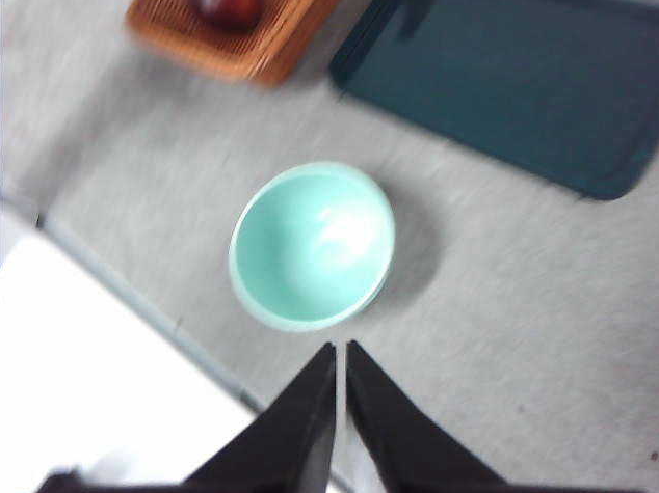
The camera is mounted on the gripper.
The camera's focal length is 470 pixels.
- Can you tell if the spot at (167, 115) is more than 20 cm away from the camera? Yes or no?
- yes
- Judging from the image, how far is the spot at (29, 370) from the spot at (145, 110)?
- approximately 27.8 cm
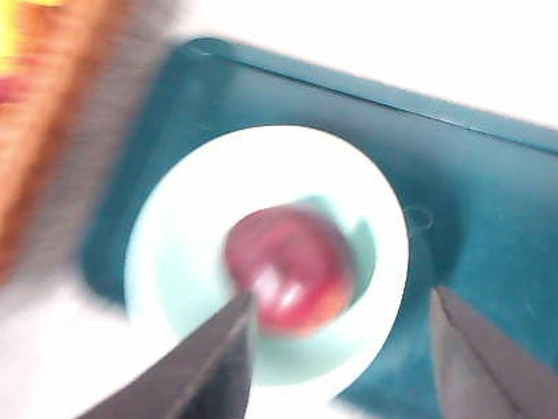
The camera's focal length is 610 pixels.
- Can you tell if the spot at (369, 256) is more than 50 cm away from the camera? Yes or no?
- no
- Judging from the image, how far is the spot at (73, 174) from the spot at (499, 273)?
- approximately 24.4 cm
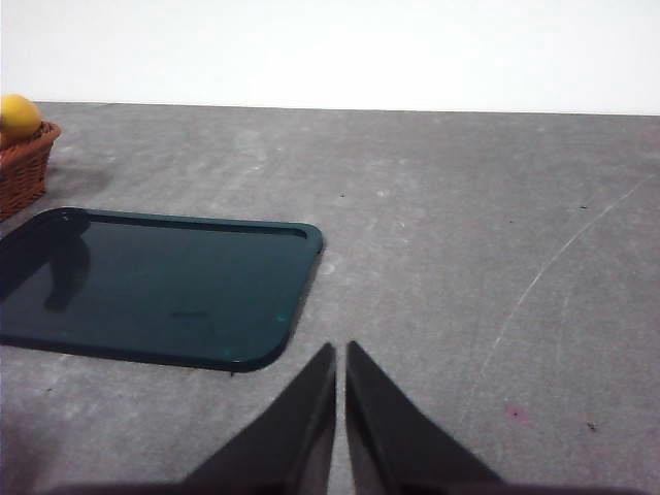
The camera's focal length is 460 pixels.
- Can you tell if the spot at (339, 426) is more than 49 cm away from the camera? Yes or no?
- no
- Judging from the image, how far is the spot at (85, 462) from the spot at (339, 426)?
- approximately 12.7 cm
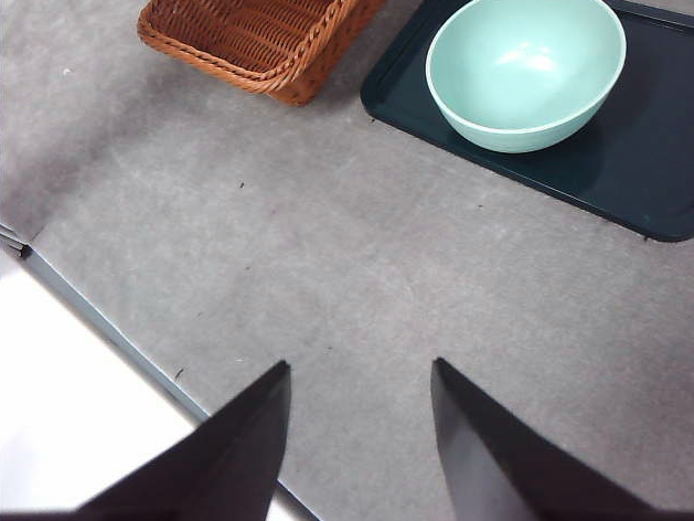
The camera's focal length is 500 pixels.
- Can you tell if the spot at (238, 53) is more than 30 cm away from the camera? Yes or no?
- yes
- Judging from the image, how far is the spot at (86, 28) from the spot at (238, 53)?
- approximately 23.8 cm
